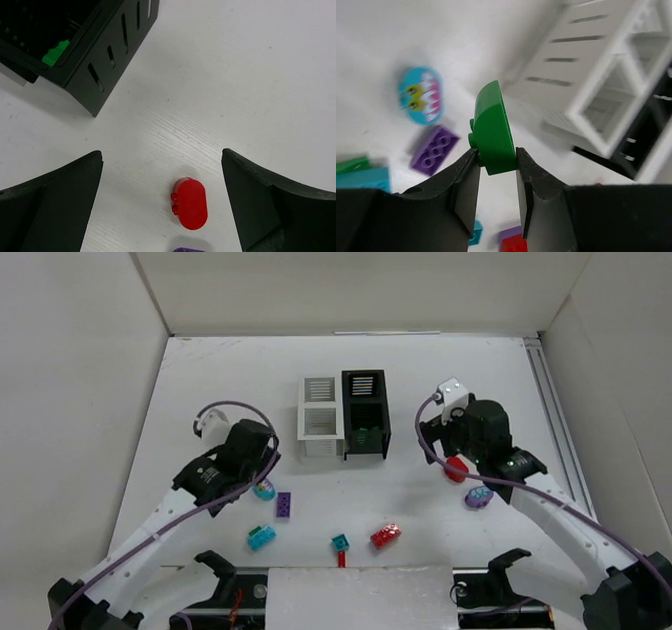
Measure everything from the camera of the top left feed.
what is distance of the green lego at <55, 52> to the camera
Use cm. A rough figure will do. 24 centimeters
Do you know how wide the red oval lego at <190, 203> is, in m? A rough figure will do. 0.05 meters
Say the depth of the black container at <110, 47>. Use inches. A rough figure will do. 9 inches
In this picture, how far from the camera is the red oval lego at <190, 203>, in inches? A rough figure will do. 10 inches
